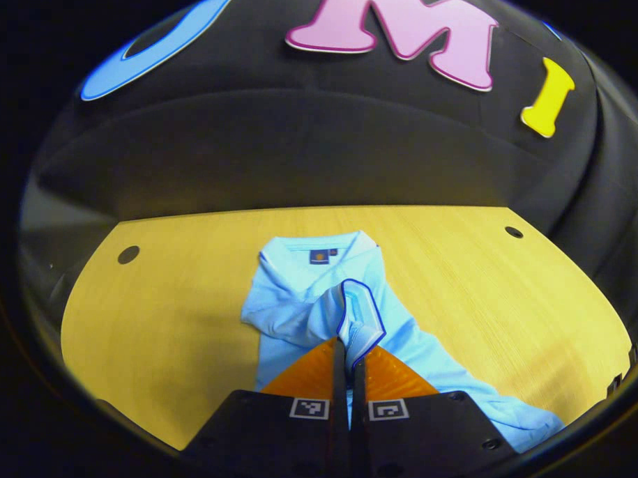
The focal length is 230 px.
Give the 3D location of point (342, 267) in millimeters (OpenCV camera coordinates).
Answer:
(30, 43, 295)

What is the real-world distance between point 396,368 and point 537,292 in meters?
0.34

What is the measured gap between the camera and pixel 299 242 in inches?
13.78

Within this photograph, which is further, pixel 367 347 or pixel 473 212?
pixel 473 212

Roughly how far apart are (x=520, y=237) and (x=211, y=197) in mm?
663

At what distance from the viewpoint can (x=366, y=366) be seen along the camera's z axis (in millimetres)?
97

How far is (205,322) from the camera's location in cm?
22.4

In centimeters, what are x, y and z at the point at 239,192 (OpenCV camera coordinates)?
(-14.7, -9.5, 38.2)

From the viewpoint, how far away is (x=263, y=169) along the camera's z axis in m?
0.35

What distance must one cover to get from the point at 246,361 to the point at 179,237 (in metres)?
0.28

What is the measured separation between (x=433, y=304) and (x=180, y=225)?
456mm

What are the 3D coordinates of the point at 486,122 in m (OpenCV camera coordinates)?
(0.299, -0.252, 0.272)

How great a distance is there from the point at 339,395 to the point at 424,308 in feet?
0.69

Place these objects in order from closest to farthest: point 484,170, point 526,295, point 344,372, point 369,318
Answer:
point 344,372 → point 369,318 → point 526,295 → point 484,170

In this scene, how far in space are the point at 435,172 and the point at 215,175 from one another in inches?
15.79

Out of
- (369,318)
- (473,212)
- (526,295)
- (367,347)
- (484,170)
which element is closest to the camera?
(367,347)

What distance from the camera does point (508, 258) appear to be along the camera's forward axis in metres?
0.30

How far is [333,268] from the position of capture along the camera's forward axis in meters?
0.29

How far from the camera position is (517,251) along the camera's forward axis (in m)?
0.32

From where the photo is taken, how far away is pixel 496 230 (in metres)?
0.38

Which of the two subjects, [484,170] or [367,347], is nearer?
[367,347]

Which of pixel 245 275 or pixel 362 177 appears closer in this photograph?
pixel 245 275

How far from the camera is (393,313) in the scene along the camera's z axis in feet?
0.79
